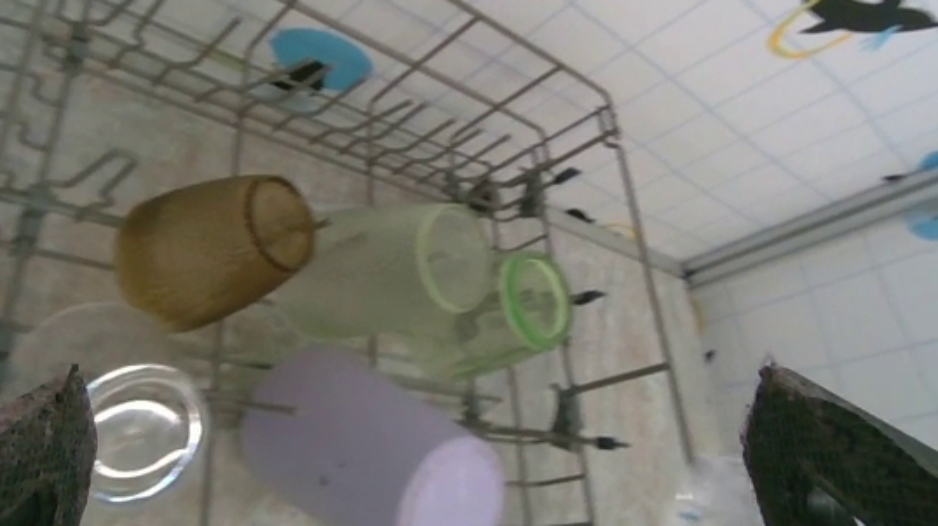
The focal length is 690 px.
**Question:** Which way is the pale green cup at (380, 270) from the fingertips, left or right, and how far, in cm? Answer in JSON. Positive means right.
**Answer:** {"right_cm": -1.9}

**Question:** Side of the amber cup at (206, 249) with respect to the end effector: left or right? Answer in JSON.
**Answer:** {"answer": "left"}

**Question:** what's the forward distance to the lilac cup at (372, 458) from the fingertips along the tool axis
Measure in cm. Answer in JSON.
**Answer:** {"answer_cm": 13.0}

